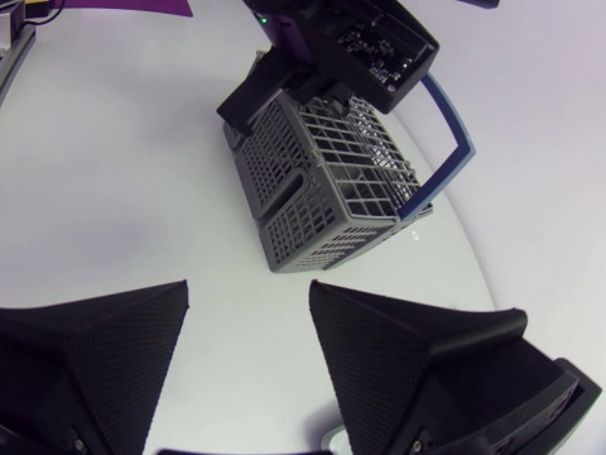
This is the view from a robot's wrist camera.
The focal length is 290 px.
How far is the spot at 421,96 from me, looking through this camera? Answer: 70.7 centimetres
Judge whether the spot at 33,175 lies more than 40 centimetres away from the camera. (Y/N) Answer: N
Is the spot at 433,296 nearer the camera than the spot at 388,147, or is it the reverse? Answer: the spot at 388,147
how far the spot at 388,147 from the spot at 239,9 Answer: 70.2 centimetres
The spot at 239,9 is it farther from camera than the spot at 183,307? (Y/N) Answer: Y
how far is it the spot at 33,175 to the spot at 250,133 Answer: 22.2 centimetres
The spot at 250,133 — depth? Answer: 17.4 centimetres
